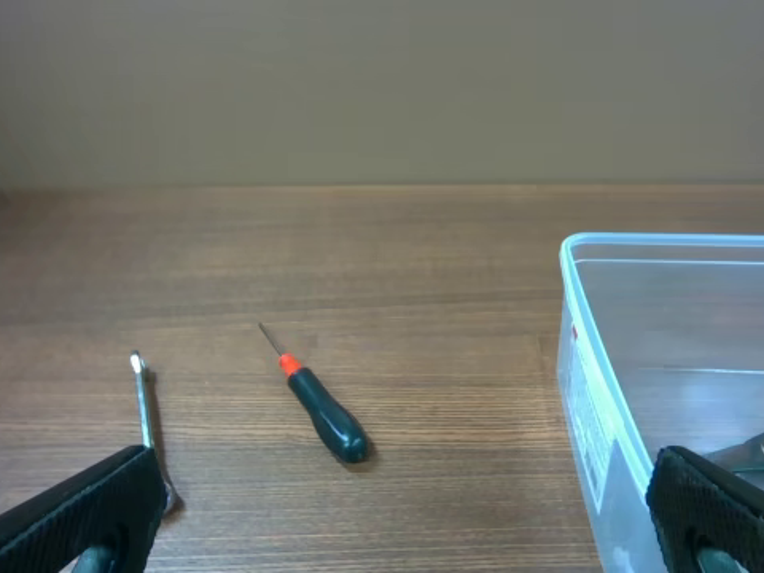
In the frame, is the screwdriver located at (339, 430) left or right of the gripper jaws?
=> left
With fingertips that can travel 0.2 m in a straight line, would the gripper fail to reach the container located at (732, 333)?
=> yes
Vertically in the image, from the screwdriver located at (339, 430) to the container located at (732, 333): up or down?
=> up
